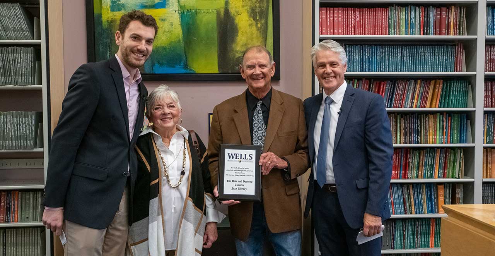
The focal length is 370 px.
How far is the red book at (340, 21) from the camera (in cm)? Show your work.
Endpoints: (340, 7), (340, 34)
Actual span ≈ 22.4 cm
Span in the image = 34 - 7 = 27 px
Depth = focal length × actual span / span in the image = 370 × 22.4 / 27 = 307.0 cm
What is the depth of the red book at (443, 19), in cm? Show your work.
Endpoints: (444, 7), (443, 35)
Actual span ≈ 23.9 cm
Span in the image = √((444 - 443)² + (35 - 7)²) = 28 px
Depth = focal length × actual span / span in the image = 370 × 23.9 / 28 = 315.8 cm
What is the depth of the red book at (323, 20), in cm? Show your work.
Endpoints: (323, 7), (323, 34)
Actual span ≈ 22.6 cm
Span in the image = 34 - 7 = 27 px
Depth = focal length × actual span / span in the image = 370 × 22.6 / 27 = 309.7 cm
